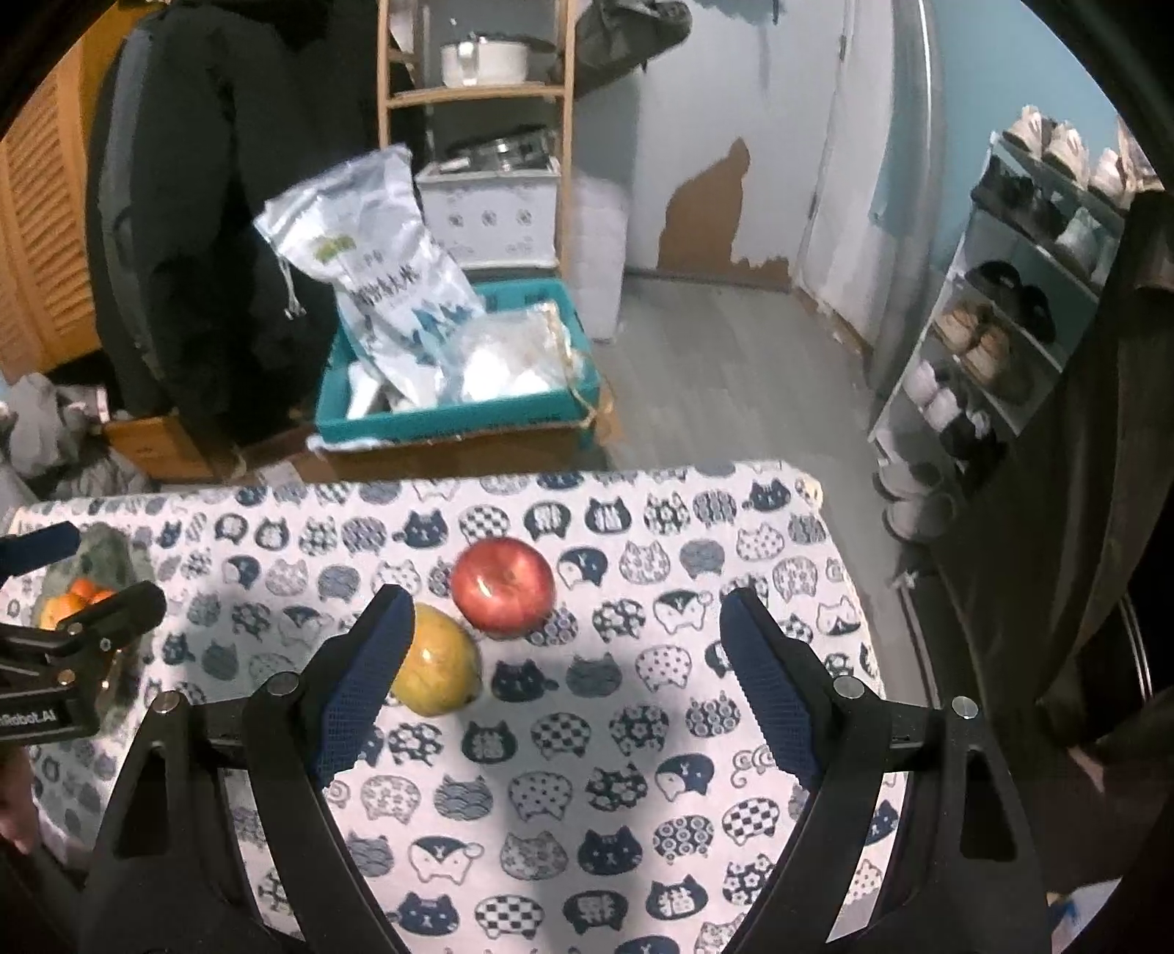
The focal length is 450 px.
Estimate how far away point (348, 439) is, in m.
0.502
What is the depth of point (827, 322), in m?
1.417
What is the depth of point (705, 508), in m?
0.386
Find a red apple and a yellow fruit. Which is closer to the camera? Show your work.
Red apple: at (503, 584), depth ≈ 29.2 cm
Yellow fruit: at (438, 680), depth ≈ 25.3 cm
Comparison: 25.3 < 29.2
Closer: yellow fruit
